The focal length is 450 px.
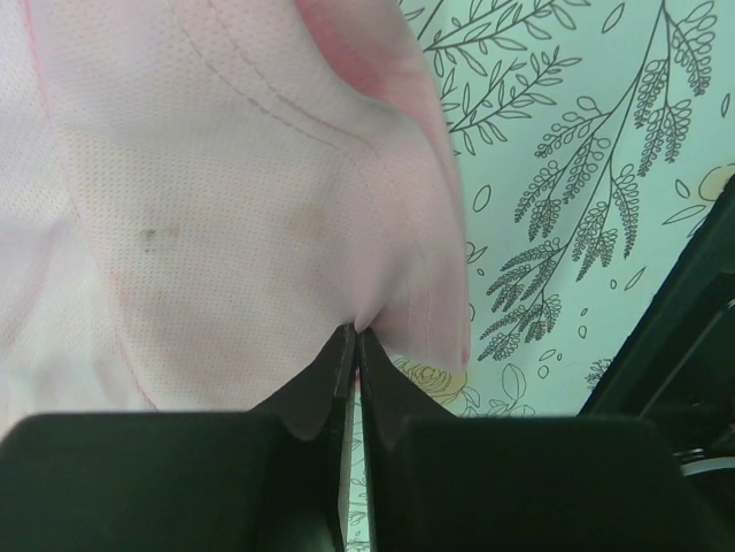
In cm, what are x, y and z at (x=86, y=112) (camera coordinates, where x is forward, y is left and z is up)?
(10.4, 6.3, 3.9)

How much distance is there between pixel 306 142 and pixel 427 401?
0.07 m

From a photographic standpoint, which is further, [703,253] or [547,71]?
[703,253]

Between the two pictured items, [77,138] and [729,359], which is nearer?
[77,138]

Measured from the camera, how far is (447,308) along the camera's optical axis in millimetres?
136

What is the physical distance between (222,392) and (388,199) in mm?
94

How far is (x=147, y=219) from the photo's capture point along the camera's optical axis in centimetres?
12.1

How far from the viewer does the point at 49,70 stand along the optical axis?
0.10 metres

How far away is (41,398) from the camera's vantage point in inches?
6.45

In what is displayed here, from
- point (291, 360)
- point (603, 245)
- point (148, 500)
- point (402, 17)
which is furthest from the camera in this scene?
point (291, 360)

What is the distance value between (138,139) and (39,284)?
0.06 meters

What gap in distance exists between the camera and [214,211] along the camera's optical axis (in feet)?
0.40

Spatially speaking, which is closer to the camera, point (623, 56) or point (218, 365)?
point (623, 56)

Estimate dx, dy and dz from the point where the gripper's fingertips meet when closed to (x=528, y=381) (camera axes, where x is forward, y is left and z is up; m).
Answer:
(0.015, -0.064, -0.019)

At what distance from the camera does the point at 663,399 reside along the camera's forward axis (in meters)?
0.16

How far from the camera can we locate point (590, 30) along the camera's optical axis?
0.313 feet

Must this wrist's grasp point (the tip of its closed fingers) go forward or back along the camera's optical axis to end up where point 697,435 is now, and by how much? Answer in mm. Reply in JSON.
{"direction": "forward", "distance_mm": 19}

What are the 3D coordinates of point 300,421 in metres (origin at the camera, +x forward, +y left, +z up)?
(0.073, 0.009, -0.023)

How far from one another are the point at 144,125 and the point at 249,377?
8.9 centimetres

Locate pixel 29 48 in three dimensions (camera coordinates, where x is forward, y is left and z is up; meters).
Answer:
(0.097, 0.072, 0.050)

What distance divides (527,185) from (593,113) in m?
0.02

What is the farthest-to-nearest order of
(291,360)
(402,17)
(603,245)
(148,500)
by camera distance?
(291,360), (603,245), (402,17), (148,500)

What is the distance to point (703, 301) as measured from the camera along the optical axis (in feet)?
0.46

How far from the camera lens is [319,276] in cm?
13.2

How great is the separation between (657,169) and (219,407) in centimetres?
15.6

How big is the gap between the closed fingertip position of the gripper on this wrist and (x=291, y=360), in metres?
0.02

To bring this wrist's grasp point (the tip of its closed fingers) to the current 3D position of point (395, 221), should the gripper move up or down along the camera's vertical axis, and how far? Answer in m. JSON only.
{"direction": "up", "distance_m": 0.034}
